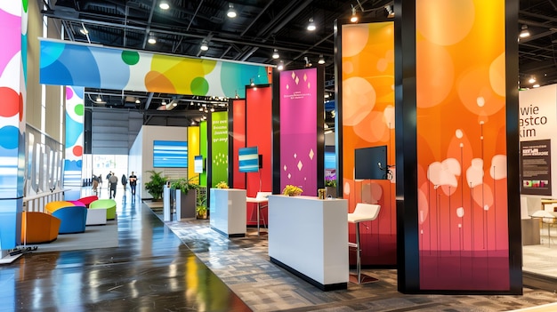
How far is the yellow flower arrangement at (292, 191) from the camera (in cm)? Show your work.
Endpoints: (282, 190), (303, 191)
Actual size ≈ 28.1 cm
Size in the image = √((303 − 282)² + (191 − 190)²) = 21 px
Focal length ≈ 370 px
Depth = focal length × actual size ÷ size in the image = 370 × 28.1 ÷ 21 = 495.1 cm
